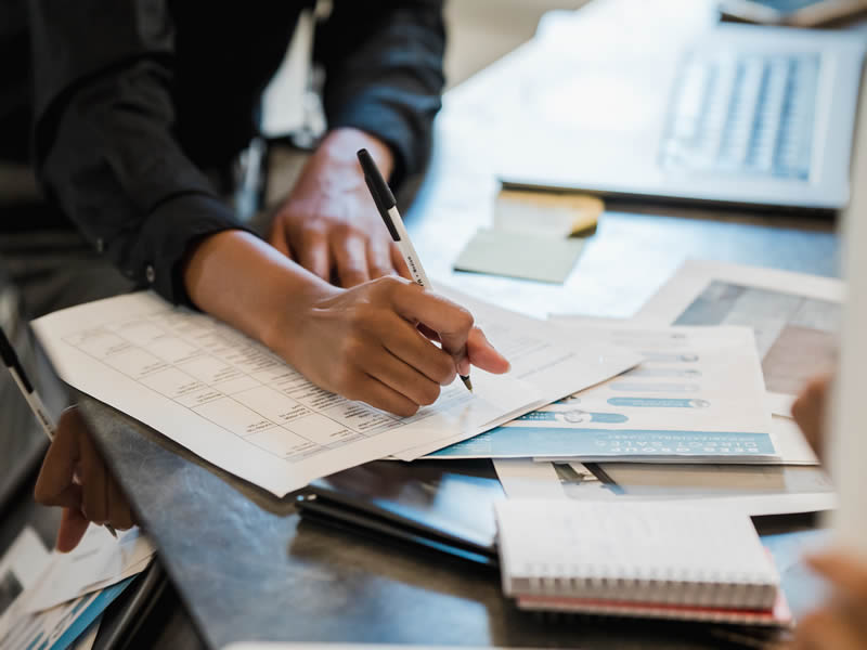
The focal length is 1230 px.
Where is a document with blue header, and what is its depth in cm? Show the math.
Position in the image: (652, 405)
Opposite edges: (435, 454), (763, 382)
Size in the image = √((763 - 435)² + (454 - 382)²) = 336 px
Physical size ≈ 20.1 cm
Depth = focal length × physical size / size in the image = 1230 × 20.1 / 336 = 73.6 cm
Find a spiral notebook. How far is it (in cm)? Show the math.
Position in the image: (637, 562)
Opposite edges: (499, 543), (778, 580)
Size in the image = √((778 - 499)² + (580 - 543)²) = 281 px
Physical size ≈ 13.7 cm
Depth = focal length × physical size / size in the image = 1230 × 13.7 / 281 = 60.0 cm
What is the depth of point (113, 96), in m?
0.940
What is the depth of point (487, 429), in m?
0.716
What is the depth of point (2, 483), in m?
0.846
